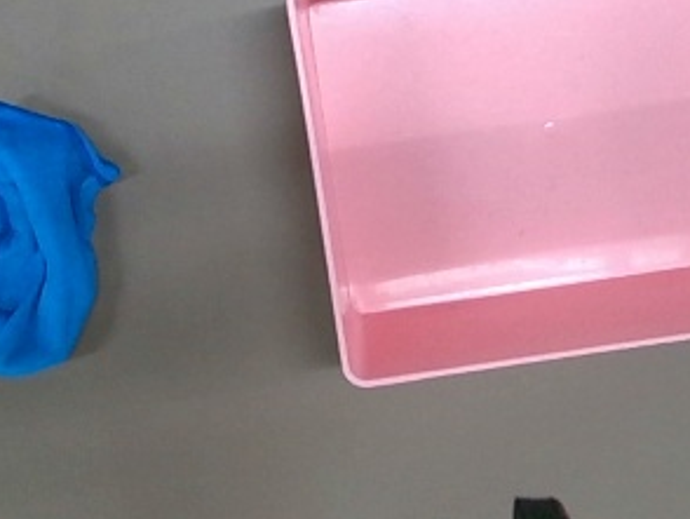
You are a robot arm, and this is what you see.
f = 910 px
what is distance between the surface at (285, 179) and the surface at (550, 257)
Approx. 0.190 m
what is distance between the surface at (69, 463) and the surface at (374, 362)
Approx. 0.252 m
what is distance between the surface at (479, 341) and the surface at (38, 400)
Approx. 0.318 m
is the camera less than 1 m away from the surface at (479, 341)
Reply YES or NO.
YES
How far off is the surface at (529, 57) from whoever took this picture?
Approx. 0.594 m
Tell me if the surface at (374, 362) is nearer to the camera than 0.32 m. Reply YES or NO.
NO
